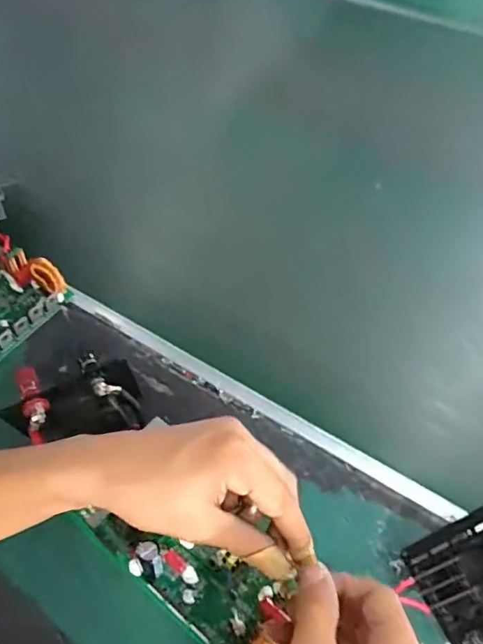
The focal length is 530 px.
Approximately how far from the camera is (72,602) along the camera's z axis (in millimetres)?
350

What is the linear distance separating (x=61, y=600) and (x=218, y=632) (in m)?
0.116

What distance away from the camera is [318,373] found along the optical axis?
5.336 ft

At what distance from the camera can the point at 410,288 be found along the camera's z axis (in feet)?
4.873

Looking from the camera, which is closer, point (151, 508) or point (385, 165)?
point (151, 508)

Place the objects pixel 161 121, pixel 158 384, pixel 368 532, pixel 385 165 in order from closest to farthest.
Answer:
pixel 368 532
pixel 158 384
pixel 385 165
pixel 161 121

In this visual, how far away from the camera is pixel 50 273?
509mm

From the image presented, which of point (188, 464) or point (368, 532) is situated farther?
point (368, 532)

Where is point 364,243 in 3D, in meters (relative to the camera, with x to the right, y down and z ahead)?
(0.309, -0.186, 1.480)

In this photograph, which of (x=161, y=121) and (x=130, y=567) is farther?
(x=161, y=121)

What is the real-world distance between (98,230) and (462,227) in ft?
3.646

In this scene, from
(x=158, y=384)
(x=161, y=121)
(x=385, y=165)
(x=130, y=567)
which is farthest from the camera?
(x=161, y=121)

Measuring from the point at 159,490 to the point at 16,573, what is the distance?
6.99 inches

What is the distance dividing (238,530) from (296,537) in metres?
0.033

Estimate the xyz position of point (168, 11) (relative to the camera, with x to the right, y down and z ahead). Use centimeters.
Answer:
(-19.1, -72.8, 135.3)

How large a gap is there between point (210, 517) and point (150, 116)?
1.523 m

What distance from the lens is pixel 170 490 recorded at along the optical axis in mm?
275

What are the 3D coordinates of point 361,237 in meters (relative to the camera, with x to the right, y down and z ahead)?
(0.299, -0.199, 1.469)

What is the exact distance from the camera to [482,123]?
1.252 metres

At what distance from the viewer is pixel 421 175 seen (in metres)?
1.361

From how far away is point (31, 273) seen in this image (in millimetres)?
519

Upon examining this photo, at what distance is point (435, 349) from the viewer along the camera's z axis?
5.057 feet

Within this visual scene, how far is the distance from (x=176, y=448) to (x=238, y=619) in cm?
15.8
